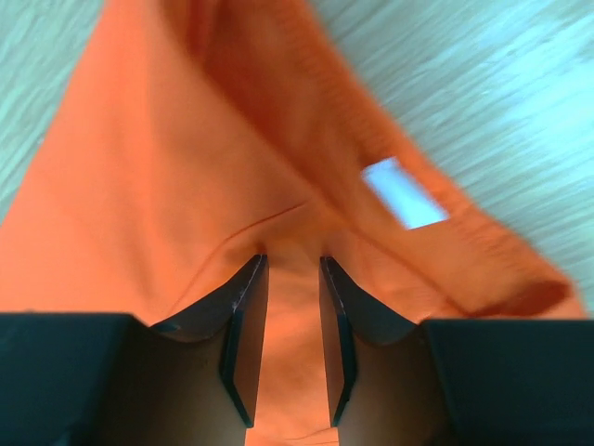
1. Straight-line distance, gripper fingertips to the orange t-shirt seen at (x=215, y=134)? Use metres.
The orange t-shirt is 0.061 metres away.
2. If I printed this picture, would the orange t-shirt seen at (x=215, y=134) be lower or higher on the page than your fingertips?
In the picture, the orange t-shirt seen at (x=215, y=134) appears higher than the fingertips.
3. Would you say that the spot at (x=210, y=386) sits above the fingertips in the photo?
No.
